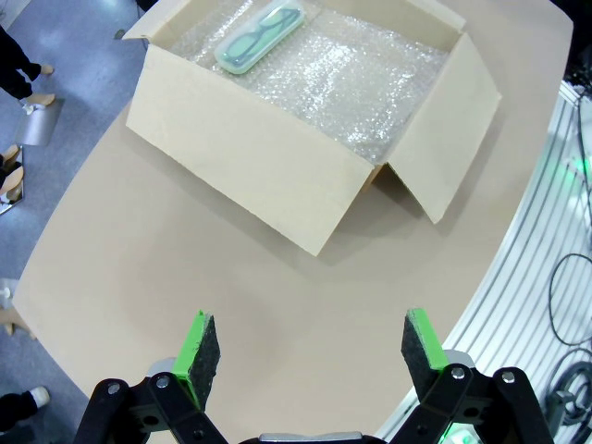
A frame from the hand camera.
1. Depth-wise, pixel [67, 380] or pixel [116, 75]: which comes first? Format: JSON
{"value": "pixel [67, 380]"}
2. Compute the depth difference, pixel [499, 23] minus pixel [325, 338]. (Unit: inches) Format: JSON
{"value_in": 2.6}
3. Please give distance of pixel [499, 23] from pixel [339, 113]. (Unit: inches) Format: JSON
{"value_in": 16.3}
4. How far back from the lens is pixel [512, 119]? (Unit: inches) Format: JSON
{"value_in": 17.7}
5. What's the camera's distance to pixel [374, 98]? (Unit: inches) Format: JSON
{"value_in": 17.4}
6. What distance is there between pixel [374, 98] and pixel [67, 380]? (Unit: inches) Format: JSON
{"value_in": 69.5}
